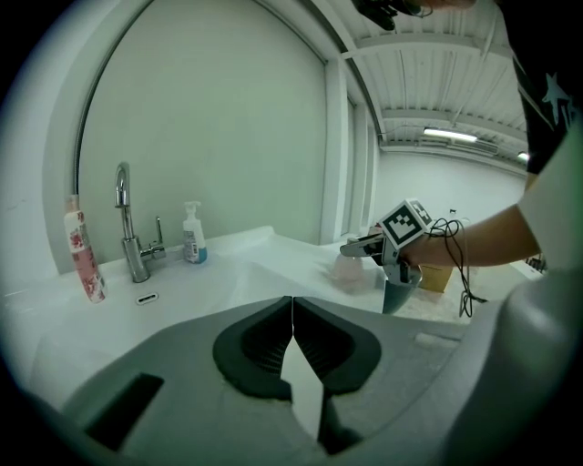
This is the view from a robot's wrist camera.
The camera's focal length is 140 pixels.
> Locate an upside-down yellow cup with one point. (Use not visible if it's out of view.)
not visible
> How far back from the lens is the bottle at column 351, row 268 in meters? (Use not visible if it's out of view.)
0.325 meters
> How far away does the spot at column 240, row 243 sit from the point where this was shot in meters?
0.502 meters
